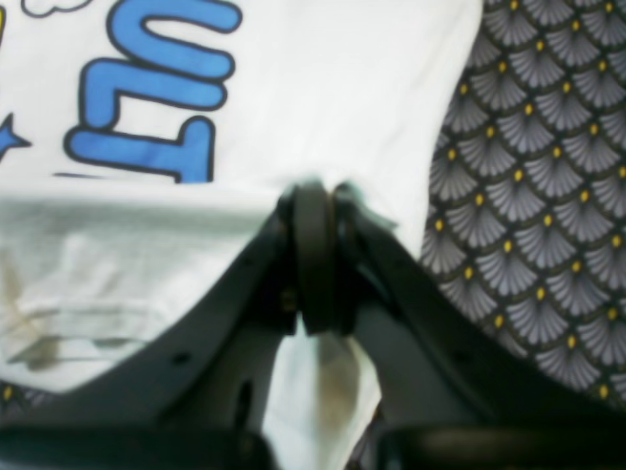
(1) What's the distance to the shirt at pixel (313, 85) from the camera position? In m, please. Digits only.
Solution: 0.187
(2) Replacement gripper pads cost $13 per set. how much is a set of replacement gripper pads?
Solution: $13 per set
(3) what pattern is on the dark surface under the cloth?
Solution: It has repeating fan or scallop shapes in pale lines with small yellow dots.
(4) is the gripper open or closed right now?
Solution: Looks closed
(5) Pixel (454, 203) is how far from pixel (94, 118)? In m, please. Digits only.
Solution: 0.187
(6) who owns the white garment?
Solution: I can't tell who owns it from the photo.
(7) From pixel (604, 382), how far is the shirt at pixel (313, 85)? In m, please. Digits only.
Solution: 0.213
